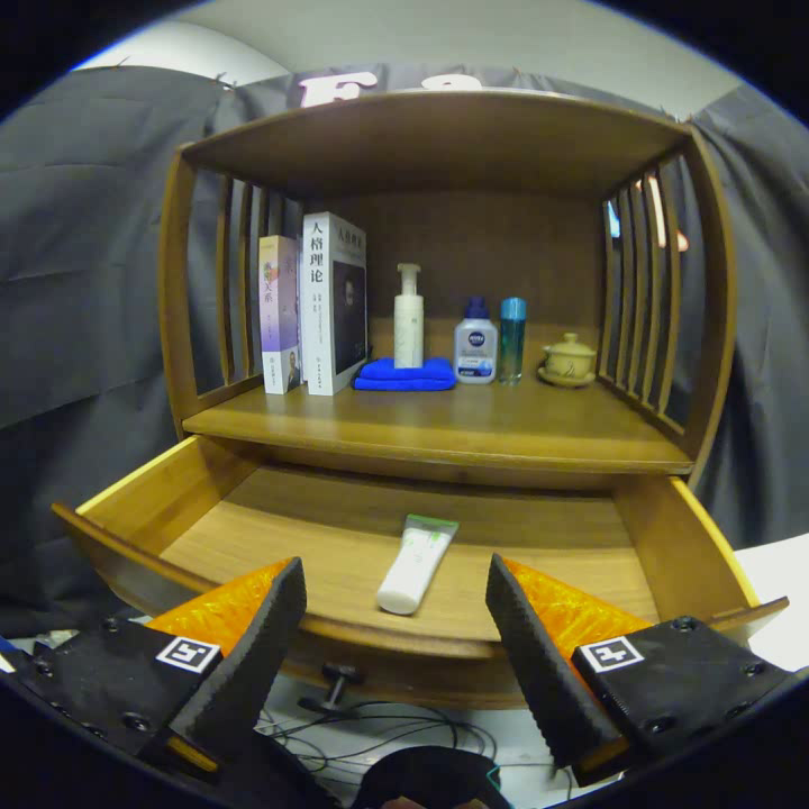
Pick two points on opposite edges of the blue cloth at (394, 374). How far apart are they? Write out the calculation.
Actual size ≈ 12.6 cm
Edge pixels: (358, 374), (453, 374)
Apparent size = 453 - 358 = 95 px
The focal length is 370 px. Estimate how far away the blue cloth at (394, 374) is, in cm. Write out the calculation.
Distance = focal length × actual size / apparent size = 370 × 12.6 / 95 = 49.1 cm
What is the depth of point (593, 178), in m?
0.37
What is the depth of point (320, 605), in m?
0.26
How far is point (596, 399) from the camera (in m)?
0.45
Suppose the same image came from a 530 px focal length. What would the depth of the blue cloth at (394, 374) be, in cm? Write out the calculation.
Distance = focal length × actual size / apparent size = 530 × 12.6 / 95 = 70.3 cm
